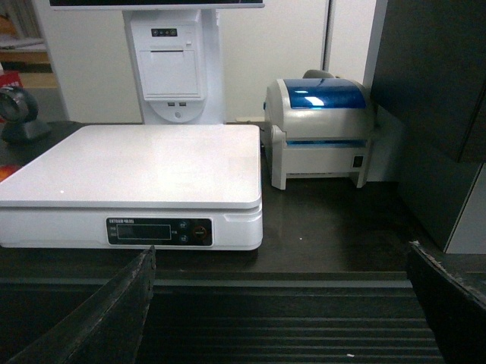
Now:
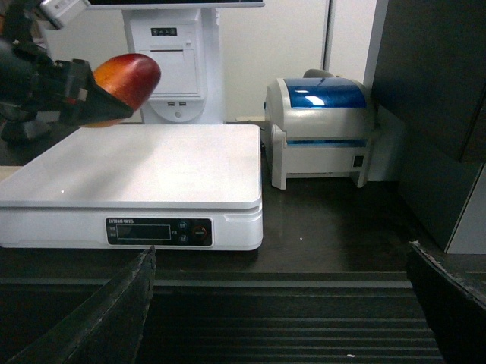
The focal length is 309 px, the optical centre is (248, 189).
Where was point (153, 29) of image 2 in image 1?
[153, 30]
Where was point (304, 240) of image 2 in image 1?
[303, 240]
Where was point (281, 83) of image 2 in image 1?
[281, 84]
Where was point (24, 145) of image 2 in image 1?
[24, 145]
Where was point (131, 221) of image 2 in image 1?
[132, 220]
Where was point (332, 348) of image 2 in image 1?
[331, 348]
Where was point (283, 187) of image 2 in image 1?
[283, 187]
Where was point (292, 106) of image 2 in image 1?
[292, 107]
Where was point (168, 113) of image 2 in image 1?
[169, 113]
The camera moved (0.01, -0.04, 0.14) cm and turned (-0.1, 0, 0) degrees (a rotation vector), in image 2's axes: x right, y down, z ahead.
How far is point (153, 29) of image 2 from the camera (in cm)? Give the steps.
Match in image 1: (153, 30)
Lens distortion: small
Corrected for the turn = (153, 30) rotated by (0.1, 0, 0) degrees = (153, 29)
Disparity in x = 153 - 153 = 0 px, too small to triangulate
Depth ≈ 56.5 cm
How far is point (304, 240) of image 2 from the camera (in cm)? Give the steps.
Match in image 1: (303, 240)
Lens distortion: small
Corrected for the turn = (303, 240) rotated by (0.1, 0, 0) degrees = (303, 239)
Disparity in x = 303 - 304 = -1 px, too small to triangulate
Depth ≈ 45.0 cm
